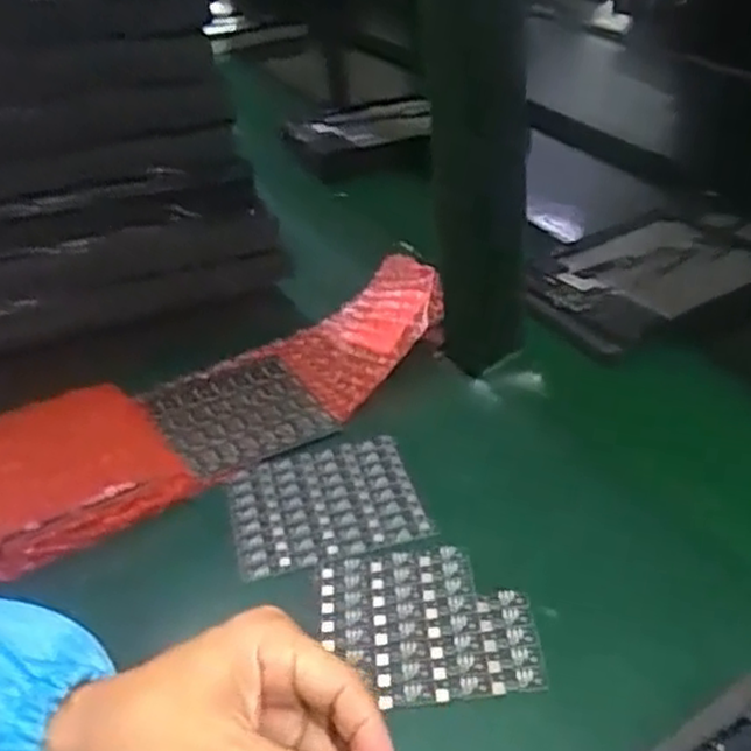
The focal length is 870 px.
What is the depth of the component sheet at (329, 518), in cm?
49.0
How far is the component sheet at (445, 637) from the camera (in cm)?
41.7
